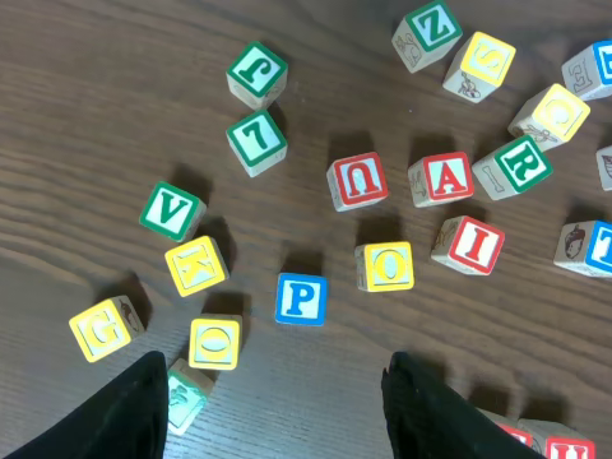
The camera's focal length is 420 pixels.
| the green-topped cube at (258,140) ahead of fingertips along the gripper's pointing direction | 7.5 inches. |
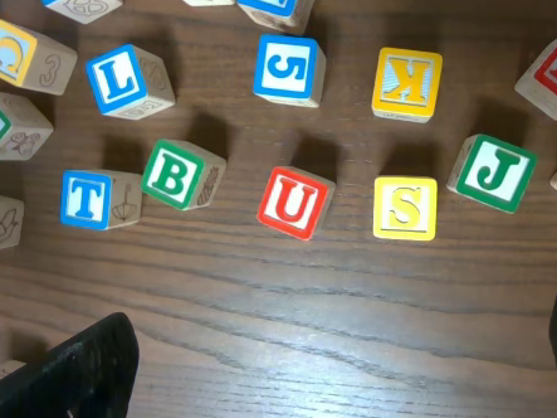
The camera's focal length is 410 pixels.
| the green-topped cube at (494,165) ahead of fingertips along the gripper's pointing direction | 4.2 inches. |
